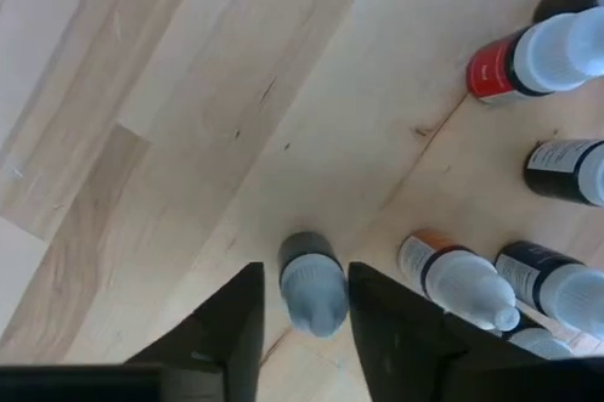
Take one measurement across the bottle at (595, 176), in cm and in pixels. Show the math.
True size: about 1.8 cm
Edges: (595, 140), (595, 205)
Apparent size = 205 - 140 = 65 px
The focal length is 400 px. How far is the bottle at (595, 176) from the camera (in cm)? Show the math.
Depth = focal length * true size / apparent size = 400 * 1.8 / 65 = 11.1 cm
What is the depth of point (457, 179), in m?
0.13
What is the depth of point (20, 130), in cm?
12.4
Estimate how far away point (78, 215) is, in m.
0.13
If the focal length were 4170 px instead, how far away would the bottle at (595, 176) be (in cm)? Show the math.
Depth = focal length * true size / apparent size = 4170 * 1.8 / 65 = 115.5 cm
